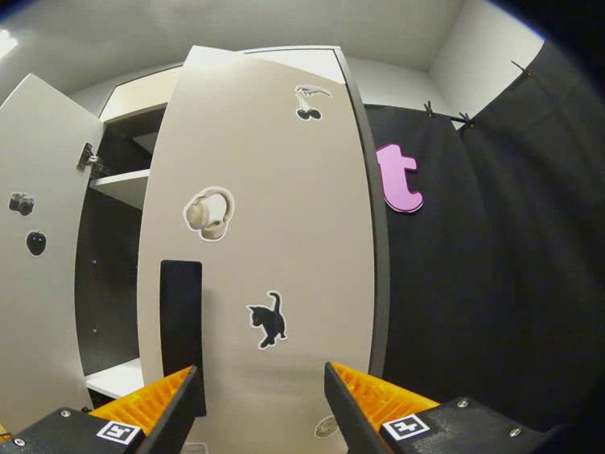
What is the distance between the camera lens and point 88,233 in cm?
37.8

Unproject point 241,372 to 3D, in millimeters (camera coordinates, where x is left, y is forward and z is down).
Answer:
(61, 236, 181)

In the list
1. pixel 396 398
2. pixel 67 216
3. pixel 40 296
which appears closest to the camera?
pixel 396 398

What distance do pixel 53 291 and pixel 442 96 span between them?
7.634 feet

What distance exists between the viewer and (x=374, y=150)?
336 mm

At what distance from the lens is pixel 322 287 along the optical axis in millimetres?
278

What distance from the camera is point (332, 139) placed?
0.33 m

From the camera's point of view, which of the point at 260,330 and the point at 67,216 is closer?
the point at 260,330

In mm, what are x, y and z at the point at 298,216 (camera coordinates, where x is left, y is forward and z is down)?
(5, 294, -13)

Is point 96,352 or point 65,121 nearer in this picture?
point 65,121

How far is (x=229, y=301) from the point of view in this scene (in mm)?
253

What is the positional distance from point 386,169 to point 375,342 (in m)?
0.73

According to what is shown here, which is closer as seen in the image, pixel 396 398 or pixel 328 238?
pixel 396 398

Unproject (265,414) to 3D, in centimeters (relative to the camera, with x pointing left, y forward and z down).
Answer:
(3.3, 22.7, 25.0)

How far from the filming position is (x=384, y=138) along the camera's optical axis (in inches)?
36.27

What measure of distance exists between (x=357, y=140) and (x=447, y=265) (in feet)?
2.11

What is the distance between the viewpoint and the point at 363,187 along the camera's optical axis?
12.54 inches

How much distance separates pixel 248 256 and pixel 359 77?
187.0 cm

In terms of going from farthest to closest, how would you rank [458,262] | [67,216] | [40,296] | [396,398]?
[458,262] > [67,216] > [40,296] > [396,398]

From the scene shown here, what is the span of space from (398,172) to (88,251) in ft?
3.09

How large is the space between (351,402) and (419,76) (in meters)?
2.30

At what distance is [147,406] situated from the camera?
0.244 feet

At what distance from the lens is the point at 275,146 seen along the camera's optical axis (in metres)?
0.31
